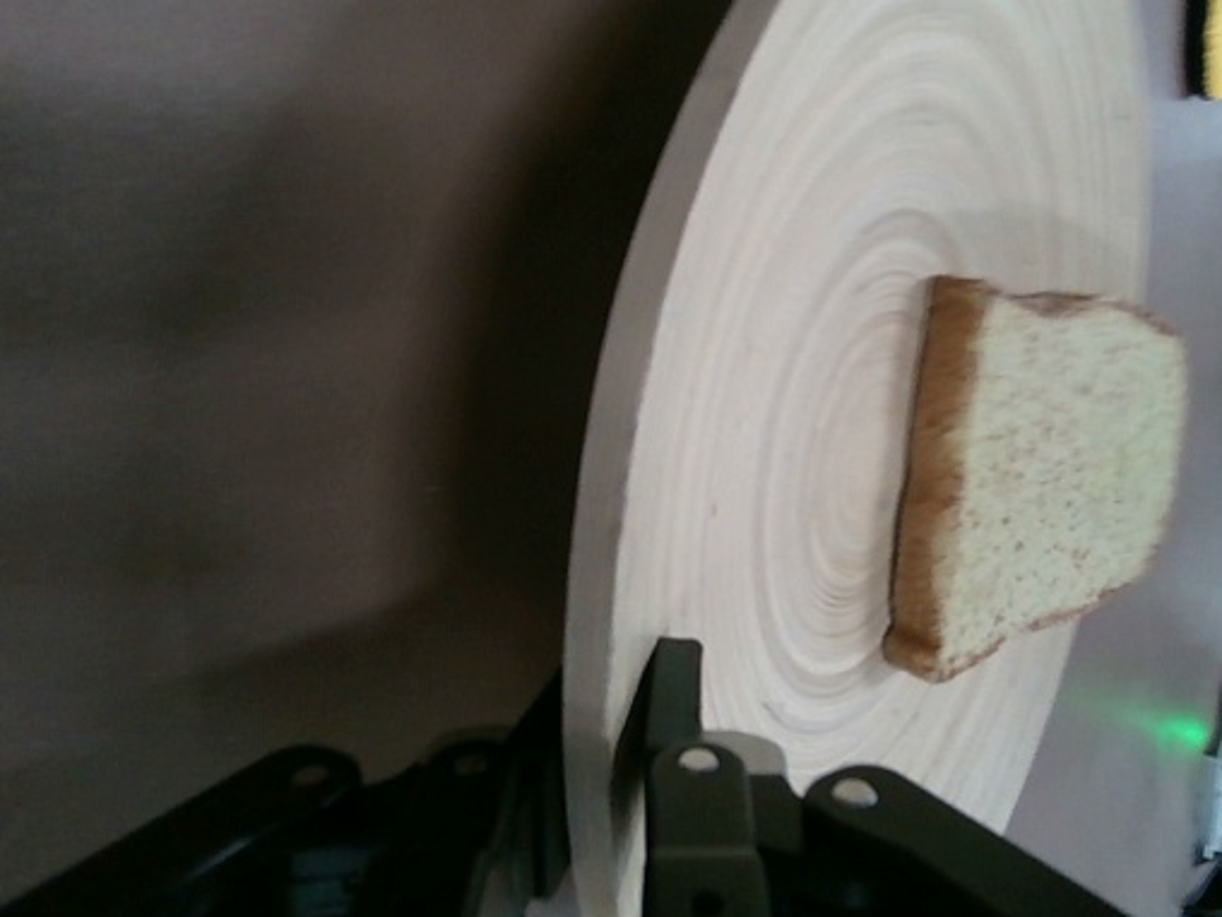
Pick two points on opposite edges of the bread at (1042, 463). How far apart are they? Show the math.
Actual span ≈ 10.3 cm
Endpoints: (1019, 633), (1065, 295)
Span in pixels = sqrt((1065 - 1019)^2 + (633 - 295)^2) = 341 px
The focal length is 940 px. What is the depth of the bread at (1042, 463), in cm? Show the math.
Distance from the camera = focal length * actual span / span in pixels = 940 * 10.3 / 341 = 28.4 cm
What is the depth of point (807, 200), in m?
0.20
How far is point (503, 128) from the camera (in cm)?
16.8
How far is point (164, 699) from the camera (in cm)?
13.3
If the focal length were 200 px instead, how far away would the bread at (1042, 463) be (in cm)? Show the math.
Distance from the camera = focal length * actual span / span in pixels = 200 * 10.3 / 341 = 6.0 cm
